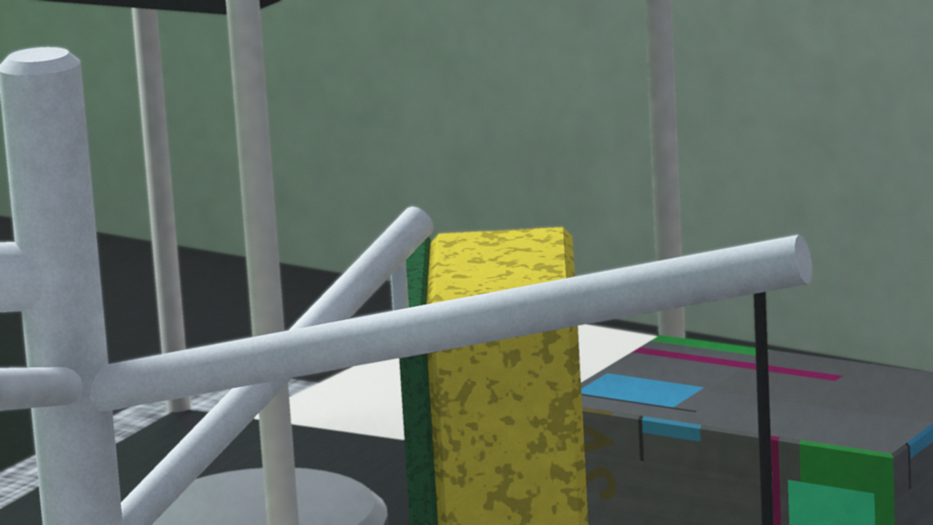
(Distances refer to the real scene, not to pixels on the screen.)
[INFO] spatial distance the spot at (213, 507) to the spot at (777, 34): 278.8 cm
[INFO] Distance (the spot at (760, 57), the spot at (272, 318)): 294.6 cm
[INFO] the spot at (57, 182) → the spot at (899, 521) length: 29.7 cm
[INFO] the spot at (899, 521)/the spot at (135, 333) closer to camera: the spot at (899, 521)
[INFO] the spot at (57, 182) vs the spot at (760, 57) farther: the spot at (760, 57)
